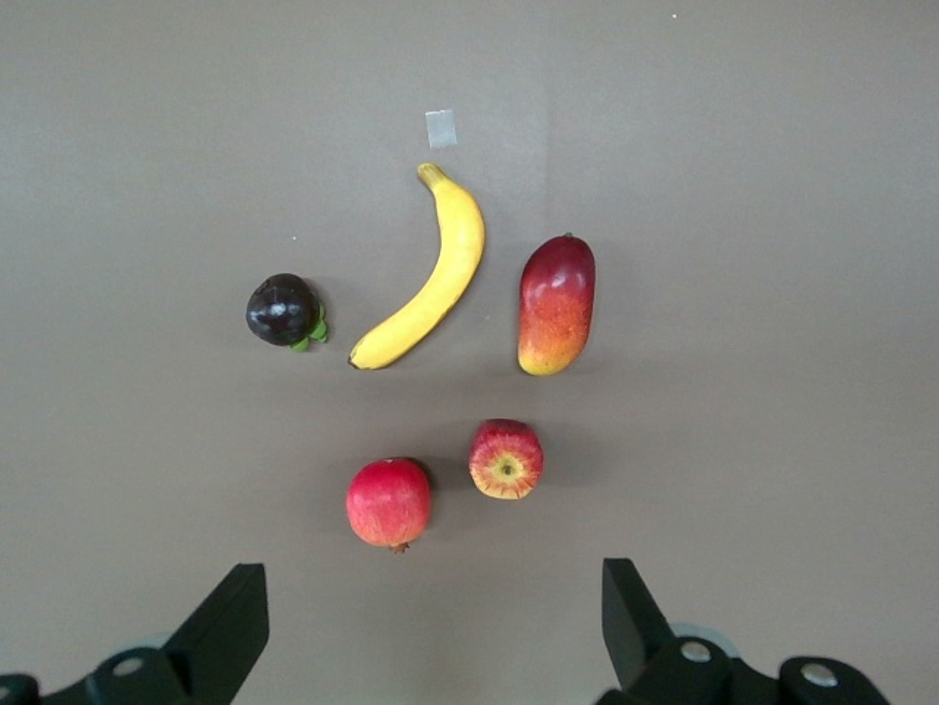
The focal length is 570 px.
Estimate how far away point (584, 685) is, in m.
0.598
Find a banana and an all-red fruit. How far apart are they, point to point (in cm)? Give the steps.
Banana: at (418, 316), depth ≈ 49.2 cm
All-red fruit: at (389, 492), depth ≈ 49.4 cm
Gap across the image ≈ 15.5 cm
Depth gap = 49.4 − 49.2 = 0.2 cm
Straight-line distance = √(gap across the image² + depth gap²) = √(15.5² + 0.2²) = 15.5 cm
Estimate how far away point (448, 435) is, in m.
0.546
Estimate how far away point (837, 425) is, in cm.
53.4
